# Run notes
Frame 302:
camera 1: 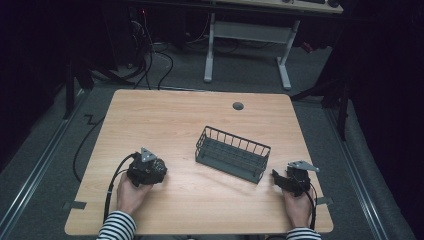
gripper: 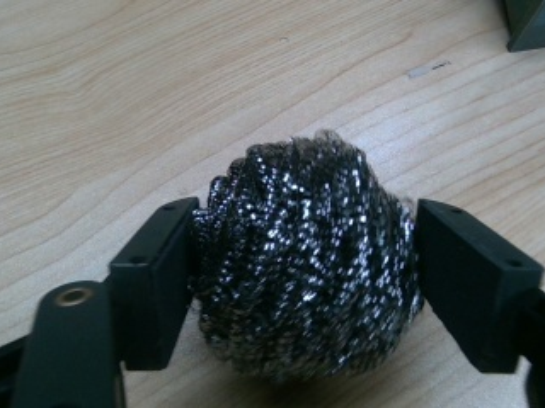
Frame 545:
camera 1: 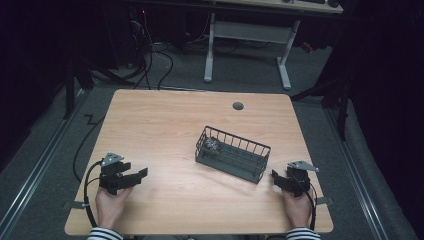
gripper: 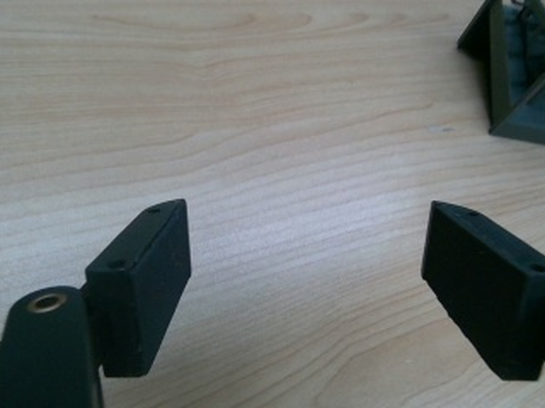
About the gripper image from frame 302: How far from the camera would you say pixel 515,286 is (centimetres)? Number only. 6.4
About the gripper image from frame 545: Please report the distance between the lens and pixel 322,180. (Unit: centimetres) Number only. 18.8
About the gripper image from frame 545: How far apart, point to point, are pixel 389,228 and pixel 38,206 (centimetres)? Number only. 15.6
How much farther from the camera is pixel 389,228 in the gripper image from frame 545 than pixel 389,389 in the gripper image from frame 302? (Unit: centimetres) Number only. 7.6
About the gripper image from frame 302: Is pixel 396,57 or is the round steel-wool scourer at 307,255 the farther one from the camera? pixel 396,57
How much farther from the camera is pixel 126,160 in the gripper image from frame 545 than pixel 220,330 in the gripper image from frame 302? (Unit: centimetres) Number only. 9.0
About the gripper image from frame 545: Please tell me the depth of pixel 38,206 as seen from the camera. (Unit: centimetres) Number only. 14.9
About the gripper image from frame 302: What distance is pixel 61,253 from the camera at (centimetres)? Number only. 12.7
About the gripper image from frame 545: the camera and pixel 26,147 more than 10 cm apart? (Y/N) Y.
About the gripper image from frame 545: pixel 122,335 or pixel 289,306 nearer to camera pixel 122,335
